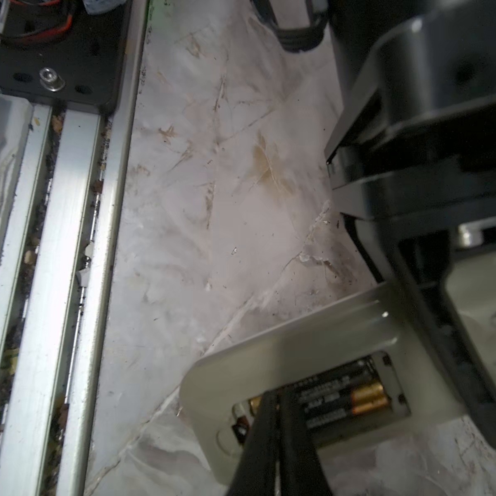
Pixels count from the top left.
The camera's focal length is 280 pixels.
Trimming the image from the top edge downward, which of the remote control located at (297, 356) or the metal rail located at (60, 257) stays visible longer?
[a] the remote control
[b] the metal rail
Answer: [a] the remote control
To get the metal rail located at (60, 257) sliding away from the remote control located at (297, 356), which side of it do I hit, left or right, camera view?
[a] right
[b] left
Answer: [a] right
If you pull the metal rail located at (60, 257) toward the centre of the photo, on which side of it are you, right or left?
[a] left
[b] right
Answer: [b] right
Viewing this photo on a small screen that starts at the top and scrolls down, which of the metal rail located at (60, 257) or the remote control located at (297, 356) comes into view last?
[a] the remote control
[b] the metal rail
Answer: [a] the remote control
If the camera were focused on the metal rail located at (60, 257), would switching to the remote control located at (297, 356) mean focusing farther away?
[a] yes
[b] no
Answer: [b] no
